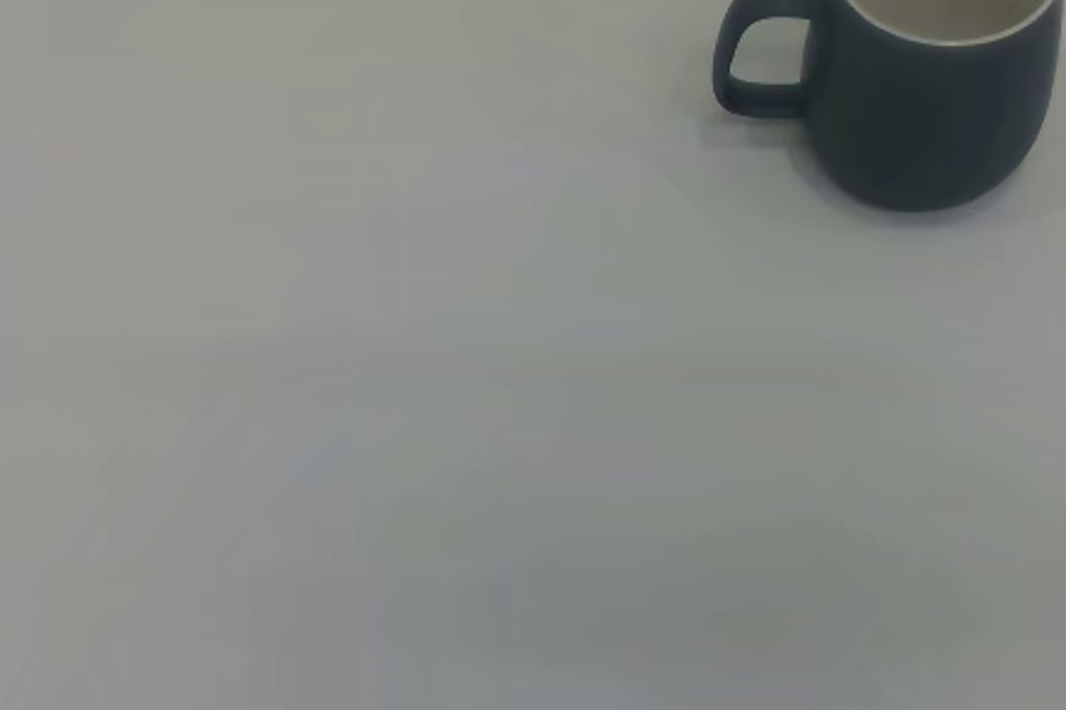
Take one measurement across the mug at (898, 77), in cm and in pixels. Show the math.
Actual size ≈ 12.5 cm
Edges: (714, 77), (1052, 77)
Size in the image = 1052 - 714 = 338 px
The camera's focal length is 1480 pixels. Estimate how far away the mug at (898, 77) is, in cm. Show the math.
Distance from the camera = focal length * actual size / size in the image = 1480 * 12.5 / 338 = 54.7 cm
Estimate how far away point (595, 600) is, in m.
0.492
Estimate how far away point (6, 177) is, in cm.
57.1
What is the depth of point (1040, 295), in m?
0.541
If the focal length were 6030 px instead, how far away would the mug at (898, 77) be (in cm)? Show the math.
Distance from the camera = focal length * actual size / size in the image = 6030 * 12.5 / 338 = 223.0 cm
